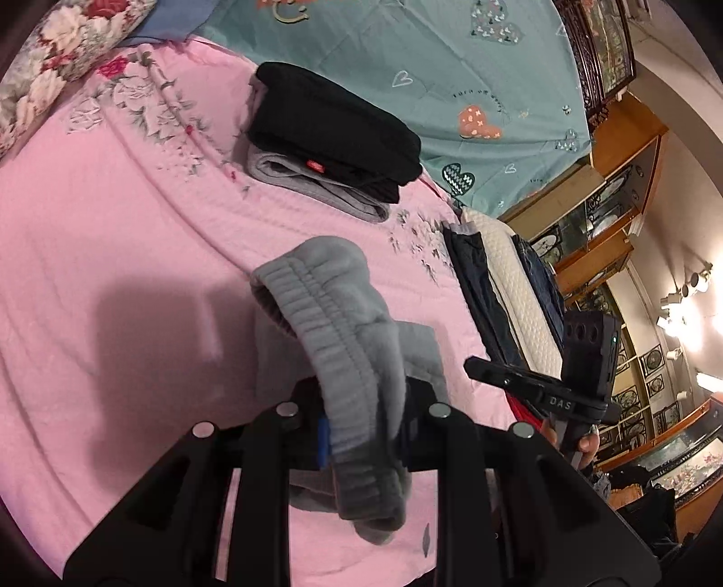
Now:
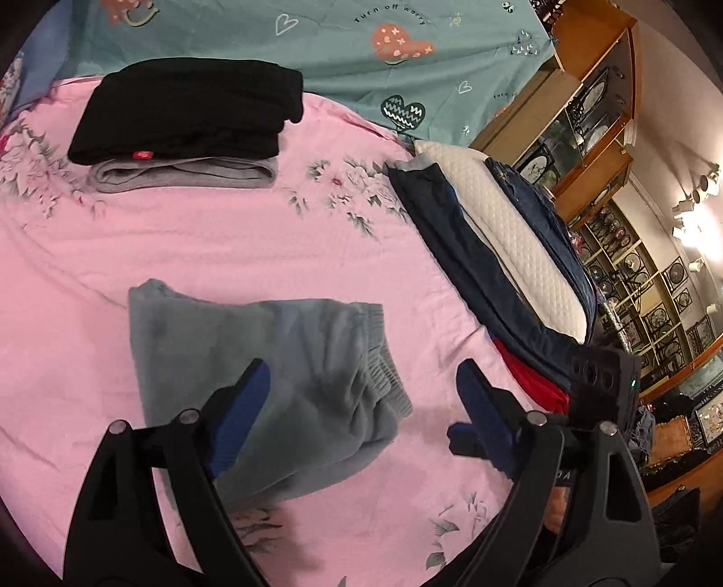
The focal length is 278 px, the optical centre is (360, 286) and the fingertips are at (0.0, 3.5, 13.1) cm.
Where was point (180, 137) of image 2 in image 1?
[351, 166]
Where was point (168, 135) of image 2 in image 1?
[342, 160]
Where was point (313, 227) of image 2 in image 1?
[403, 265]
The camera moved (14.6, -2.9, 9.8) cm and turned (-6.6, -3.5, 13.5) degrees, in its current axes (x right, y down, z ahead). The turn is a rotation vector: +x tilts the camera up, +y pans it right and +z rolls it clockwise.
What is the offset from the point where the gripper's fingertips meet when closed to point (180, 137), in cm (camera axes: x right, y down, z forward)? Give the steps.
In image 1: (351, 166)
Lens distortion: too large to triangulate
Estimated depth ≈ 20.1 cm
Right of the camera ≈ -17.8 cm
Down from the camera ≈ -14.7 cm
Offset = (right, down, depth) - fingertips = (-17.8, -14.7, 20.1) - (0.0, 3.5, 13.1) = (-17.8, -18.2, 7.0) cm
Between the fingers? no
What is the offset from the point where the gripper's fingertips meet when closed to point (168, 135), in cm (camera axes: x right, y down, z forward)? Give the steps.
In image 1: (342, 160)
Lens distortion: too large to triangulate
Estimated depth ≈ 19.1 cm
Right of the camera ≈ -18.7 cm
Down from the camera ≈ -14.7 cm
Offset = (right, down, depth) - fingertips = (-18.7, -14.7, 19.1) - (0.0, 3.5, 13.1) = (-18.7, -18.2, 6.0) cm
Between the fingers? no
